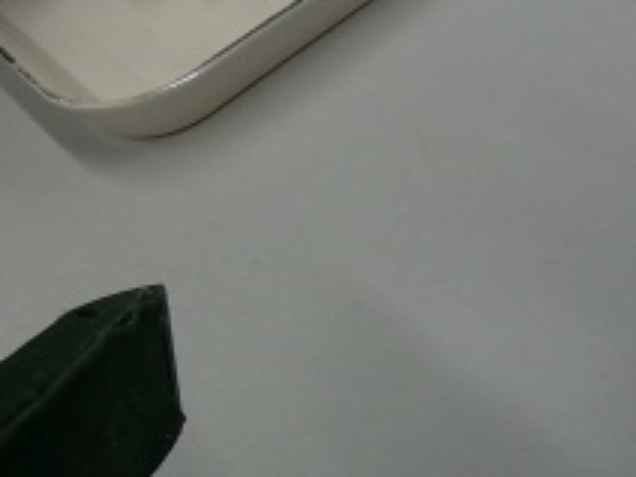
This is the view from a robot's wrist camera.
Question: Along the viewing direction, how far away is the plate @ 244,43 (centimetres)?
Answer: Roughly 17.8 centimetres.

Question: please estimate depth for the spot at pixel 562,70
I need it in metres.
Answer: Roughly 0.168 metres.

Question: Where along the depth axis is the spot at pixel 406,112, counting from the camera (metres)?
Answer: Roughly 0.173 metres.

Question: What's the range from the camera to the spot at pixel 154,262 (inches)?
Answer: Roughly 6.4 inches.

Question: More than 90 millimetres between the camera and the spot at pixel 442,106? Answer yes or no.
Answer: Yes.

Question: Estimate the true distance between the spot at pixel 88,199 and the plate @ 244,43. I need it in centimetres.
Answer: Roughly 5.7 centimetres.

